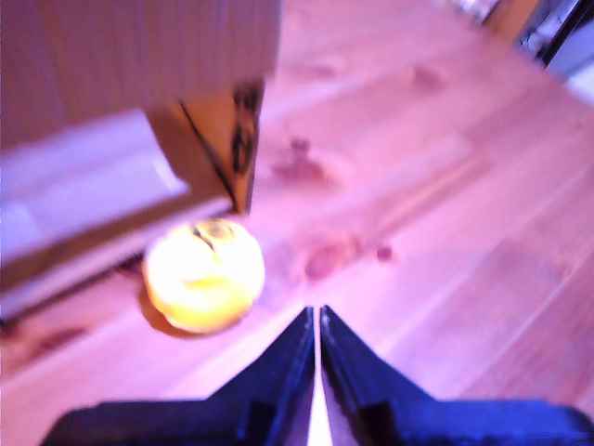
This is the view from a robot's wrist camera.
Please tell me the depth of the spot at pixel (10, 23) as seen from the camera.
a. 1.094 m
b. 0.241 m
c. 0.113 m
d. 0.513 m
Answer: c. 0.113 m
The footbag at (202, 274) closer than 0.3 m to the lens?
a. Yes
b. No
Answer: a. Yes
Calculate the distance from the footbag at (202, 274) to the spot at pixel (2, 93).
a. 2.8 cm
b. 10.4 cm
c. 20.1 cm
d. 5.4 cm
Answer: b. 10.4 cm
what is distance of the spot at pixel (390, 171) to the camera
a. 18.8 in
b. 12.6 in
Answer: b. 12.6 in
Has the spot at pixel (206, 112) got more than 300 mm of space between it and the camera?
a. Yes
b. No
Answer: b. No
